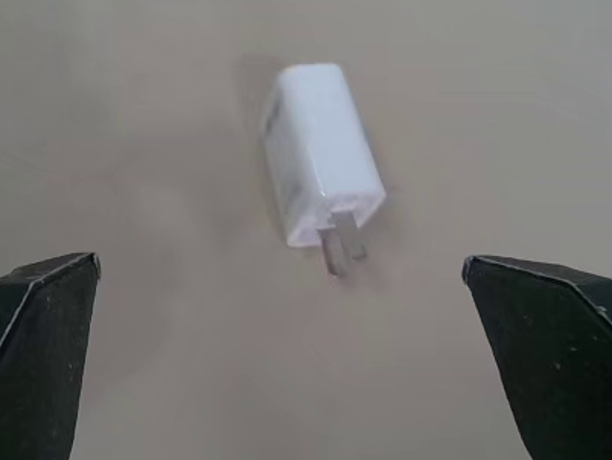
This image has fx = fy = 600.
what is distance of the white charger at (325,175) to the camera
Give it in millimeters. about 179 mm
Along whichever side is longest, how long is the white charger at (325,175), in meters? about 0.070 m
